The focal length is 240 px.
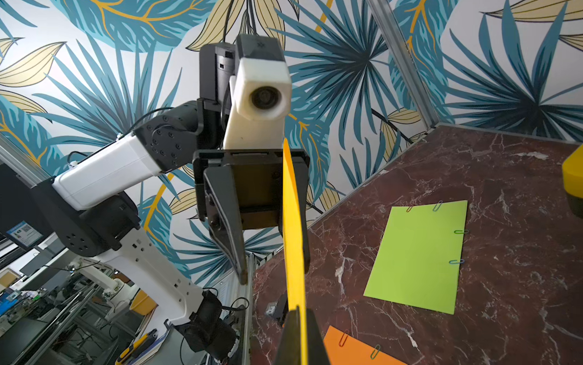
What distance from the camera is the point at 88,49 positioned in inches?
23.87

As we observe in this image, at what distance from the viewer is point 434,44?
1.869 ft

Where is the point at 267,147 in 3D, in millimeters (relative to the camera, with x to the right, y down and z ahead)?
(-21, -30, 218)

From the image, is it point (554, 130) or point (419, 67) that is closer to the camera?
point (554, 130)

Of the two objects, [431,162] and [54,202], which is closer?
[54,202]

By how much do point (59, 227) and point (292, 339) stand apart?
0.45 meters

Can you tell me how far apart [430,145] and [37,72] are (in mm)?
1030

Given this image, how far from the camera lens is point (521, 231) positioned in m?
0.34

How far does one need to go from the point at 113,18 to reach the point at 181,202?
0.47 meters

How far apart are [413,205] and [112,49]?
2.657 ft

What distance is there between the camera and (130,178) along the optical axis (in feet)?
1.04

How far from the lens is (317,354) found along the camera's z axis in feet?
0.23

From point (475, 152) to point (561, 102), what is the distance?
14.9 cm

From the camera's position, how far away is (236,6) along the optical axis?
2.008 feet

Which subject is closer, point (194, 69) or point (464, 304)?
point (464, 304)

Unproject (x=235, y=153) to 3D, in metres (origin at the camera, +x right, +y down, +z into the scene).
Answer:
(-0.047, -0.023, 0.201)

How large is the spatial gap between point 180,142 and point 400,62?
67.2 centimetres

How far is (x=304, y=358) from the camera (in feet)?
0.22

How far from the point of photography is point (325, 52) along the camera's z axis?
2.196 feet

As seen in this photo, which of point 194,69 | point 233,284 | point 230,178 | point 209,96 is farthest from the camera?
point 233,284

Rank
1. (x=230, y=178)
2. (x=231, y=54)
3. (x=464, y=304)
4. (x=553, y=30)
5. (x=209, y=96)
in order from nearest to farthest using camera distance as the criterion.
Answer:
1. (x=230, y=178)
2. (x=231, y=54)
3. (x=209, y=96)
4. (x=464, y=304)
5. (x=553, y=30)

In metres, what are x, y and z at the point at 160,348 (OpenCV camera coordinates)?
(-0.407, 0.482, 0.737)

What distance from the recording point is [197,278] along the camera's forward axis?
0.85 meters
